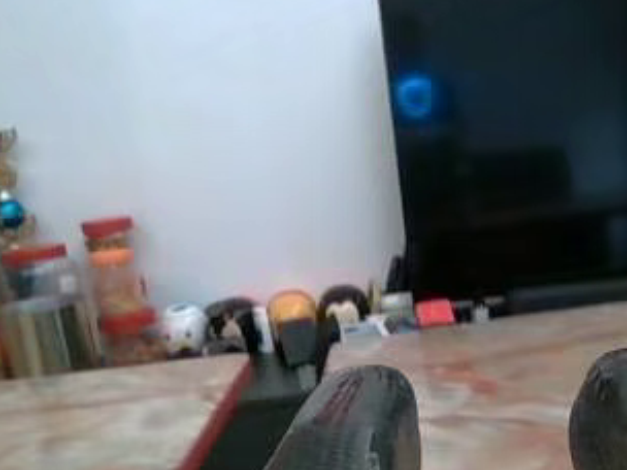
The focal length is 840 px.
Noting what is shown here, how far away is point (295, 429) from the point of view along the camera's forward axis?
0.269ft

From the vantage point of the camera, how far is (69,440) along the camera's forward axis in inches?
30.94

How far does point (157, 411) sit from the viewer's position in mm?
842

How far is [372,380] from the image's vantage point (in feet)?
0.30

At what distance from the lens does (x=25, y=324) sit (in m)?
1.42

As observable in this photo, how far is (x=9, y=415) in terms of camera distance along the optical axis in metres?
0.92

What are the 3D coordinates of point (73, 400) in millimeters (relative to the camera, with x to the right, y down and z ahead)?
(-255, 181, 932)

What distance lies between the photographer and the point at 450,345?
37.11 inches

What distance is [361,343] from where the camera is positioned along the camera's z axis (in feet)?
3.39

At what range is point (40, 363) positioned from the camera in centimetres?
142.7
